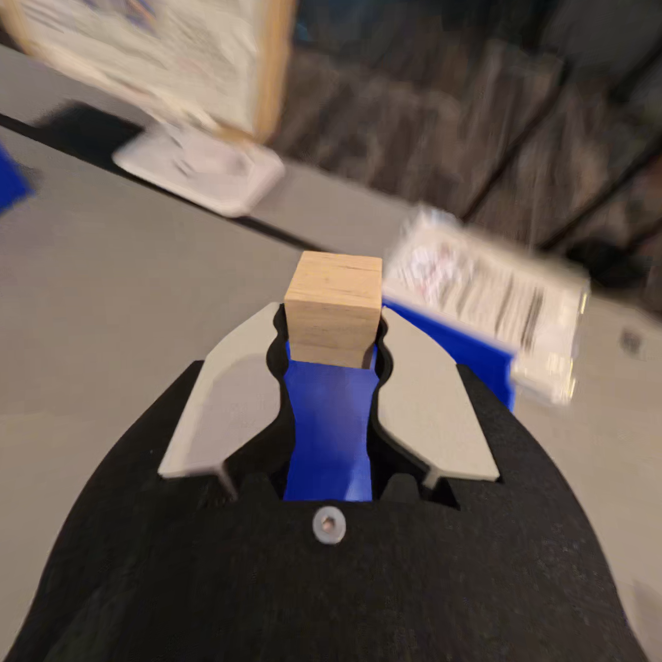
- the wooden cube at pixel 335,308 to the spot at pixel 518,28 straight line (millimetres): 4940
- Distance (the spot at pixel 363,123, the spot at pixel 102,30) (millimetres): 1994
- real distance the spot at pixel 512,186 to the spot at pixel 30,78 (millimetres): 2148
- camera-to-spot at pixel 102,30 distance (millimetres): 288
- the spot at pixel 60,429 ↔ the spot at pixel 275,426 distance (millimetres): 343
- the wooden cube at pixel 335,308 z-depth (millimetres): 110
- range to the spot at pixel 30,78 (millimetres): 512
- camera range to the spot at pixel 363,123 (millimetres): 1889
